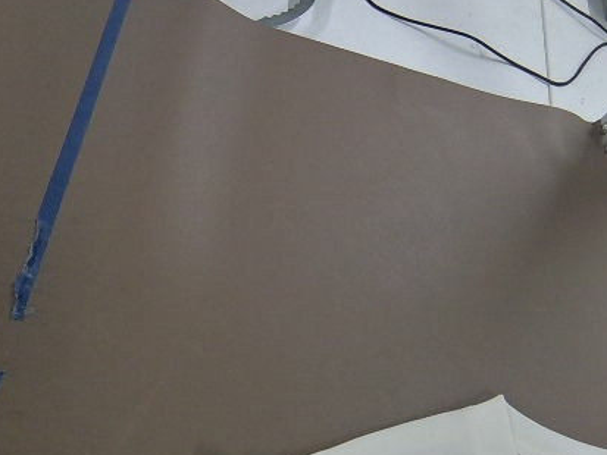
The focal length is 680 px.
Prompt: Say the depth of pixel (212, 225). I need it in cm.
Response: around 40.7 cm

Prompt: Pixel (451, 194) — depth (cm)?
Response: around 47.4 cm

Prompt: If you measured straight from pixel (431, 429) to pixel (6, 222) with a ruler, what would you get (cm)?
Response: around 26.2 cm

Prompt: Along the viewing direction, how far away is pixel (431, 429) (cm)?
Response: around 38.1 cm

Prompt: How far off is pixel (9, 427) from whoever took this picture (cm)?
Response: around 31.8 cm

